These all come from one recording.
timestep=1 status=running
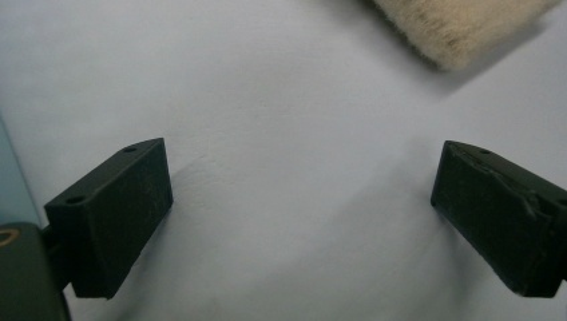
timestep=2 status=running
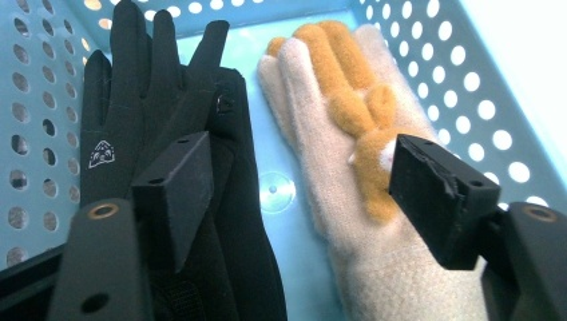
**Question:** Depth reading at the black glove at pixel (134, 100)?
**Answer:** Its depth is about 17.1 cm.

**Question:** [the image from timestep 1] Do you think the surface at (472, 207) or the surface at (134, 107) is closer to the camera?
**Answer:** It's the surface at (472, 207).

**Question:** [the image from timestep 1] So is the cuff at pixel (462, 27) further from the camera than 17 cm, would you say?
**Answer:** No.

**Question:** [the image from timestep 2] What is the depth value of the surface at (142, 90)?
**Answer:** It's 17.5 cm away.

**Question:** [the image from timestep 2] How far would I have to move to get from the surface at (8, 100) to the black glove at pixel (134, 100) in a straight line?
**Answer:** Looks like 5.8 cm.

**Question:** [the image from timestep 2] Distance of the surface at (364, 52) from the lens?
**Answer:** The surface at (364, 52) sits about 18.0 cm away.

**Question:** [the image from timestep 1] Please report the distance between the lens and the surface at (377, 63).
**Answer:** Approximately 12.7 cm.

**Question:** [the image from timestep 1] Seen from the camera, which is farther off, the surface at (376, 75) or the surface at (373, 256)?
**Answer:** It's the surface at (376, 75).

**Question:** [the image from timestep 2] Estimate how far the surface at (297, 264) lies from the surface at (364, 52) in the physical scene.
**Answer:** My estimate is 13.5 cm.

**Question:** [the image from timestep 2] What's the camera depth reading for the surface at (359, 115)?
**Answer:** Somewhere near 14.9 cm.

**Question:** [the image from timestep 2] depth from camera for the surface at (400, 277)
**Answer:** Around 12.9 cm.

